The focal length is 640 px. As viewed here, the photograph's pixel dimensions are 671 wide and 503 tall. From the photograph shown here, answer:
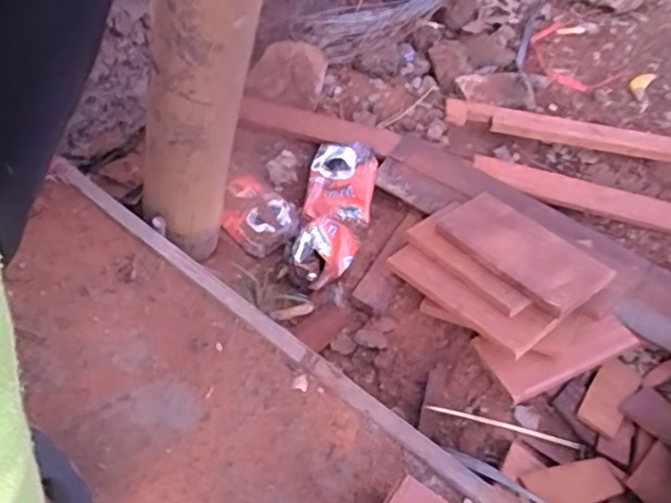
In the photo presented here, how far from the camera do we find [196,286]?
496mm

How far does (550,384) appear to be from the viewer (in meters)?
0.518

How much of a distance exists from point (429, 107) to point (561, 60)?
0.704 ft

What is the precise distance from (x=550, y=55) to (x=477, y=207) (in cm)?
35.9

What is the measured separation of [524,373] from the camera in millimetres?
519

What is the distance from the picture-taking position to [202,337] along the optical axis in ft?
1.563

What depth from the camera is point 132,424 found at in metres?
0.437

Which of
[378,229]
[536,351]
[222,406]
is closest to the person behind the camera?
[222,406]

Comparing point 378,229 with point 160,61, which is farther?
point 378,229

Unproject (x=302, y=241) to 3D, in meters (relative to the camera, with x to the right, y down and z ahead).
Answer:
(-0.030, -0.009, 0.580)

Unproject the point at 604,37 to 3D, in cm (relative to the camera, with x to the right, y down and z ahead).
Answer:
(35.7, -28.5, 84.5)

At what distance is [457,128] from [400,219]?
0.464 ft

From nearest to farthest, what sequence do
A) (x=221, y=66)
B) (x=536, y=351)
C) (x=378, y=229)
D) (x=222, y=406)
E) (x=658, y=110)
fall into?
(x=221, y=66) → (x=222, y=406) → (x=536, y=351) → (x=378, y=229) → (x=658, y=110)

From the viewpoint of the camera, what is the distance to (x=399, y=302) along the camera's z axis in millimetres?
588

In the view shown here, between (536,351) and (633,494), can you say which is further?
(536,351)

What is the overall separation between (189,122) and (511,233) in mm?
287

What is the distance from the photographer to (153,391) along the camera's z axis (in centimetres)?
45.2

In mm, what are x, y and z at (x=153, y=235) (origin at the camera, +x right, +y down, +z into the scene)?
(-148, -13, 517)

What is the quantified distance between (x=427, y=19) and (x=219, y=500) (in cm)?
63.4

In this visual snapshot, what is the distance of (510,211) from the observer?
0.577 m

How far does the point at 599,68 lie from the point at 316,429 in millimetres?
614

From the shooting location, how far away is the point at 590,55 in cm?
82.2

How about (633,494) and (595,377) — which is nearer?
(633,494)
